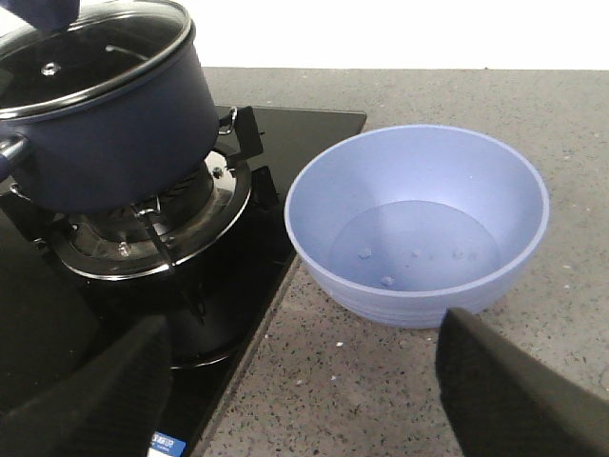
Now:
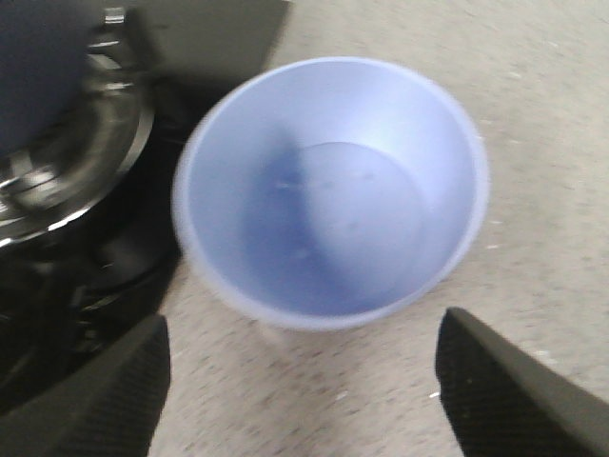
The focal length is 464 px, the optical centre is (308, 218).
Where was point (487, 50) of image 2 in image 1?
[538, 141]
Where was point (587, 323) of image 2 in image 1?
out of view
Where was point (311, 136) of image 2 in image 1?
[389, 193]
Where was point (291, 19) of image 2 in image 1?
[365, 127]
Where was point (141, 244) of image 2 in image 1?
[237, 284]
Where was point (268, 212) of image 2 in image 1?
[352, 254]
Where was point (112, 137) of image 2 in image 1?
[219, 204]
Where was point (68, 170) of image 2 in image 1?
[182, 227]
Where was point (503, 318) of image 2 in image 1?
[588, 347]
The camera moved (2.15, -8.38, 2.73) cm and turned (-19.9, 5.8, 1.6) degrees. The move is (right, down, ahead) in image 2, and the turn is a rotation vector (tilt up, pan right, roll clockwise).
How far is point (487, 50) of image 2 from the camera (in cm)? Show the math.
In image 1: (538, 141)
Lens distortion: small
With the camera's turn undone = (538, 141) rotated by (19.9, -5.8, -1.6) degrees = (502, -41)
Disparity in y = -41 - 50 = -91 px
Pixels from centre = -41 - 218 = -259 px
Depth = (focal length * move down - pixels from centre * move ahead) / disparity = (464 * (-8.38) - (-259) * 2.73) / (-91) = (-3888.32 - (-707.07)) / (-91) = -3181.25 / (-91) = 35.0 cm
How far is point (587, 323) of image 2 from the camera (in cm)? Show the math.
In image 1: out of view, so can't triangulate
Estimated depth ≈ 25.5 cm
